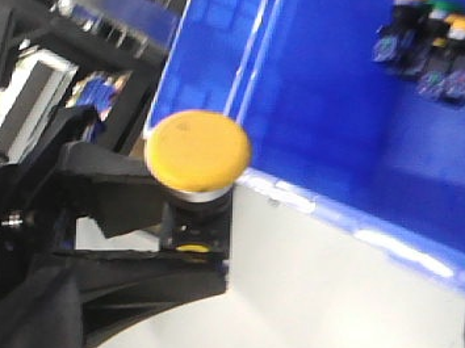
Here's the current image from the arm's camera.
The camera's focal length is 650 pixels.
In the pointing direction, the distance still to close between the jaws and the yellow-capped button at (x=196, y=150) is 12.0 cm.
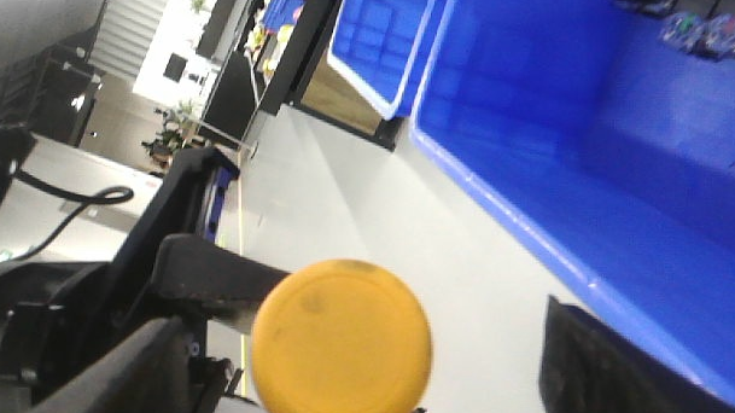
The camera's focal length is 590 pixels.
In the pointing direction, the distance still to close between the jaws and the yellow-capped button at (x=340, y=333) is 0.7 cm.
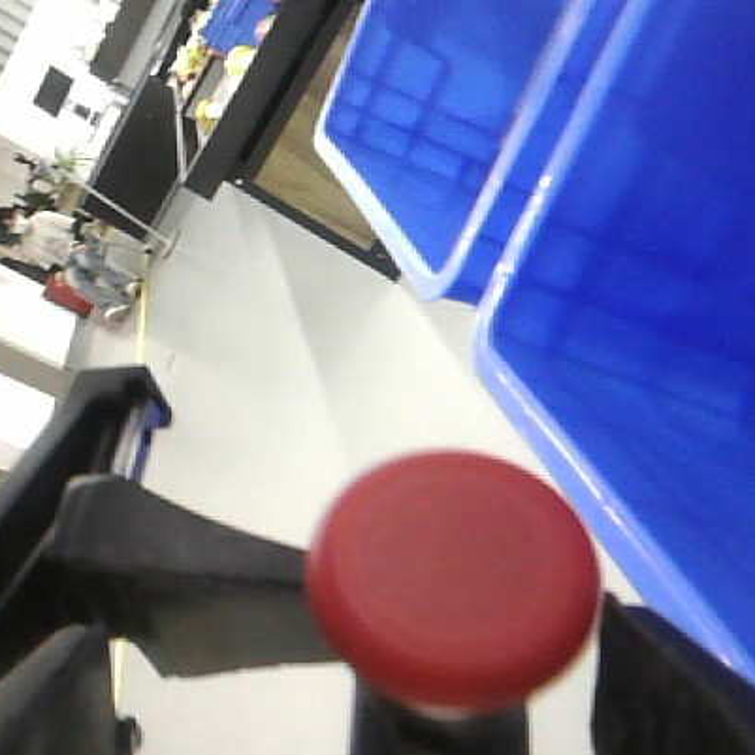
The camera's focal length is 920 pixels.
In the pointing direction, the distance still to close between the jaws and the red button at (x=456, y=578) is 0.7 cm.
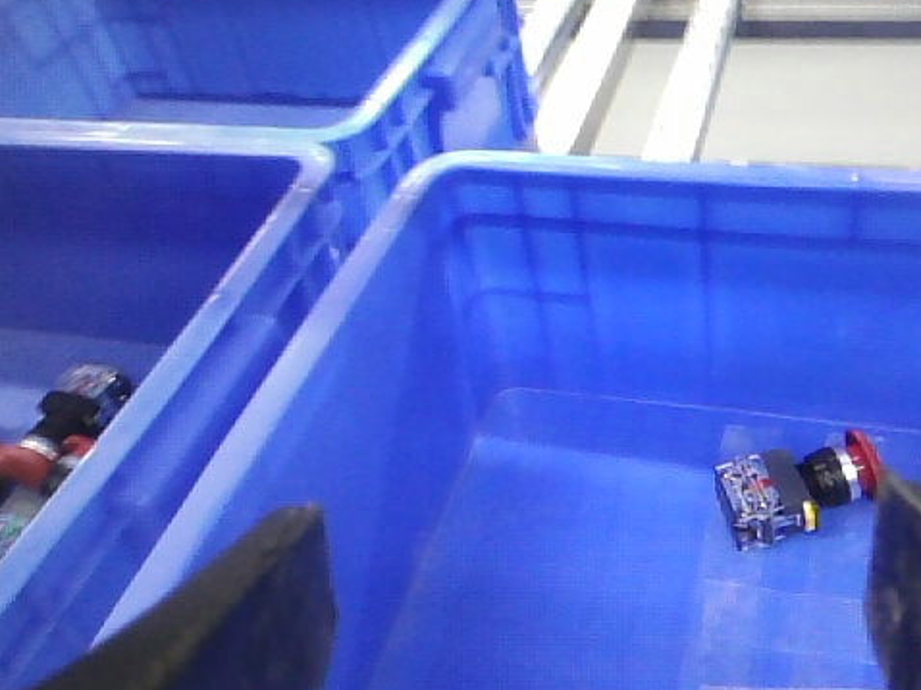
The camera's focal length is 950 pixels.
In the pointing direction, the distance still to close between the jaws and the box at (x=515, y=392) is 41.1 cm.
